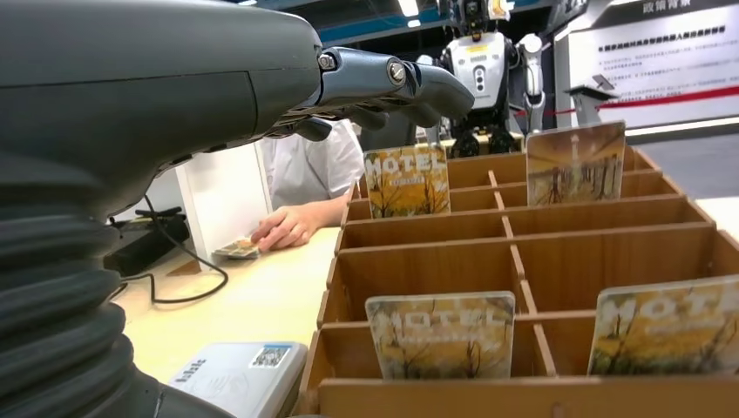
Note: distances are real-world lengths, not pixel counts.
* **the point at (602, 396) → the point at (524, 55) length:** 2520mm
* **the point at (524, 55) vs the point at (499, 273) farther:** The point at (524, 55)
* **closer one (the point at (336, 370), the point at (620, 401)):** The point at (620, 401)
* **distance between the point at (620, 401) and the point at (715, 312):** 44mm
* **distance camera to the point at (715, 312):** 115mm
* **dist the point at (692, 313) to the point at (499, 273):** 91mm
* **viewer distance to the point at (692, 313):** 116mm
